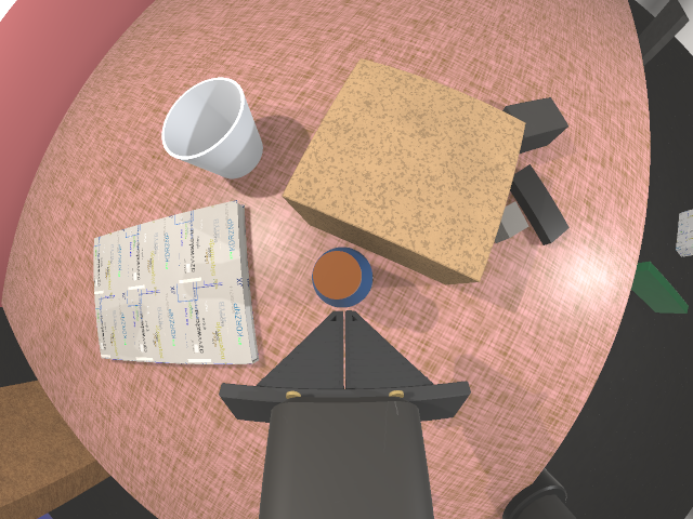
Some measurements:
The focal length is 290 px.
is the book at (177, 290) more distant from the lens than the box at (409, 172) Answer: yes
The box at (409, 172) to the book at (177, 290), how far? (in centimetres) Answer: 26.0 cm
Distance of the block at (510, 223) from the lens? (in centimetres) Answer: 23.9 cm
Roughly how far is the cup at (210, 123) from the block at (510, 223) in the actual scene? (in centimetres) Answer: 32.7 cm
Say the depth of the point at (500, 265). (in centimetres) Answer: 26.9 cm
